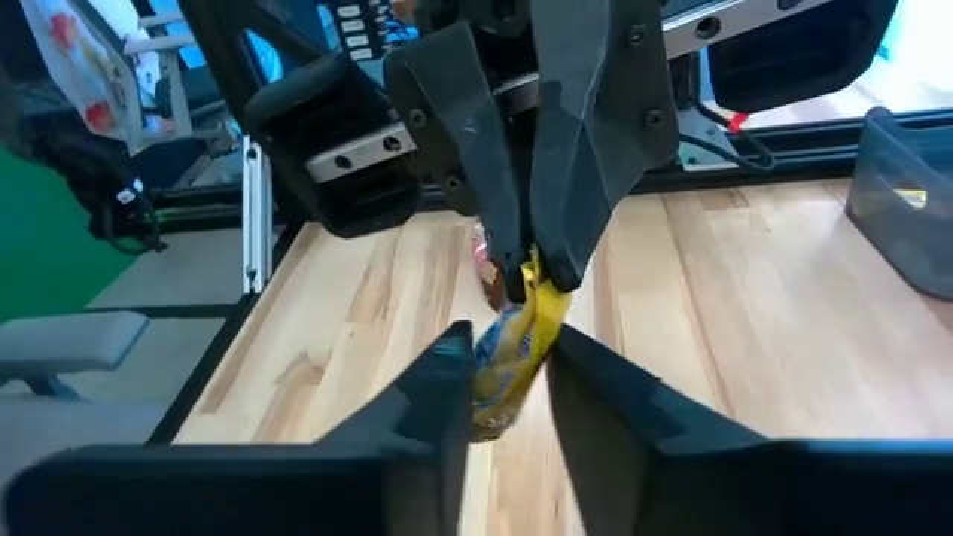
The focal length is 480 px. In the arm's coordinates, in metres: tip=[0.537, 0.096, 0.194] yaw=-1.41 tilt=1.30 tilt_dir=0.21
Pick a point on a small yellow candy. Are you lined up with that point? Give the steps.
Small yellow candy: at (514, 341)
Where the gripper would land if lowered straight down: (522, 349)
Offset right in the picture ≈ 0.000 m
Offset up in the picture ≈ -0.011 m
Picture right, in the arm's axes = (cos(yaw), sin(yaw)) = (cos(-1.41), sin(-1.41)) = (0.160, -0.987)
Picture up, in the arm's axes = (-sin(yaw), cos(yaw)) = (0.987, 0.160)
Move = offset right · picture right + offset up · picture up = 0.000 · (0.160, -0.987) + (-0.011) · (0.987, 0.160) = (-0.011, -0.002) m
Target = tip + move = (0.537, 0.096) + (-0.011, -0.002) = (0.526, 0.094) m
Distance to move = √((-0.011)² + (-0.002)²) = 0.011 m
Lined up (within 0.02 m)? 0.011 < 0.02, so yes
